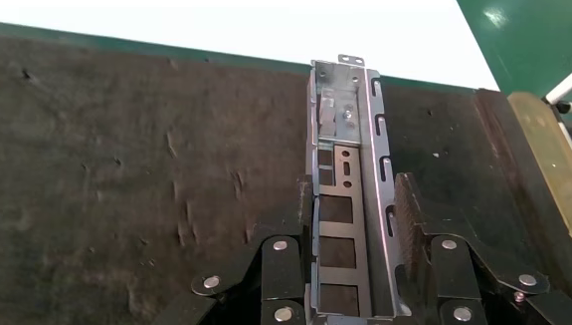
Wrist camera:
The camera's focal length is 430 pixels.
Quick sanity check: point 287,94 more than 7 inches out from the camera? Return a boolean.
True

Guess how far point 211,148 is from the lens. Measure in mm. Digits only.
211

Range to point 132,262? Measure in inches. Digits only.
6.9

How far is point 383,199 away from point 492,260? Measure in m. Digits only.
0.060

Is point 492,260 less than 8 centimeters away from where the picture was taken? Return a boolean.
False

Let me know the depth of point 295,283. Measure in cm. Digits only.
10.2

